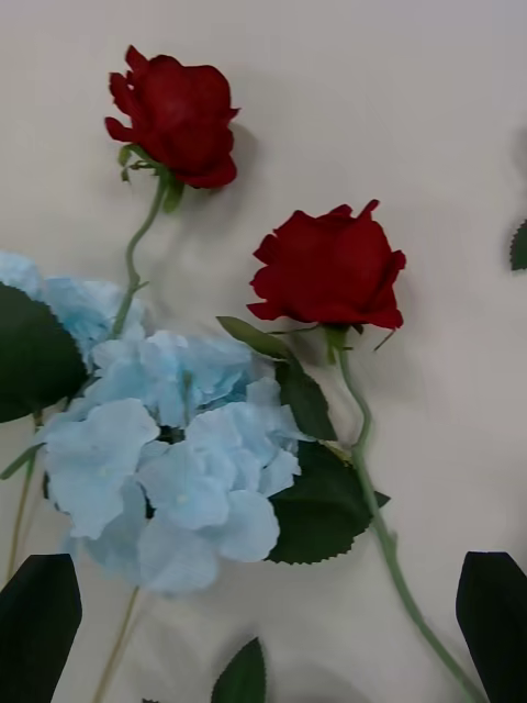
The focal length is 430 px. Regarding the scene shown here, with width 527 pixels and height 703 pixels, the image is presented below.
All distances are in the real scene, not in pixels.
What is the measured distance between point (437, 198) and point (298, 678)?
31.5 centimetres

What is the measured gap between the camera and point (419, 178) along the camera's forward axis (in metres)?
0.27

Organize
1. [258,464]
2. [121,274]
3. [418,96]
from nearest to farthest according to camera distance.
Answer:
[258,464] → [418,96] → [121,274]

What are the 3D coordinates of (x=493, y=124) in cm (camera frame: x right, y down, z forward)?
(14.5, -14.1, 26.3)

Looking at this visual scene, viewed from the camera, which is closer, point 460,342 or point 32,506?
point 460,342

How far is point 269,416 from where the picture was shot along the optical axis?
255 mm

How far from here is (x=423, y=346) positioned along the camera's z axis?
0.869 feet

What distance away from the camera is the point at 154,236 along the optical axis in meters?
0.32

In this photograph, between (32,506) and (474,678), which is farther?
(32,506)

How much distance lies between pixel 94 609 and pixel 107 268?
254mm

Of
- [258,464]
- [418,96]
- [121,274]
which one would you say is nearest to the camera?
[258,464]

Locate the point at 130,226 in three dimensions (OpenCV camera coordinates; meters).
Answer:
(-0.098, -0.097, 0.331)

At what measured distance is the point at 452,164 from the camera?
26.8 cm

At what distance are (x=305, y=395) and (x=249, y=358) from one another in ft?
0.17

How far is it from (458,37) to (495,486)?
0.28 meters

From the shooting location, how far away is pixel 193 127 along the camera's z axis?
0.26 m

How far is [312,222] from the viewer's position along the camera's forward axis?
0.22 m

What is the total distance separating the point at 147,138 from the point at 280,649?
330 millimetres

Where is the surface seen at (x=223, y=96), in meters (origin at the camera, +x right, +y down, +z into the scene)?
(-0.022, -0.161, 0.268)

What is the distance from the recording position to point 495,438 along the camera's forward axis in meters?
0.25

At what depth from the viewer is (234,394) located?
0.913 ft

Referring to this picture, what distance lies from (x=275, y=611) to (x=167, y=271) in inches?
9.58
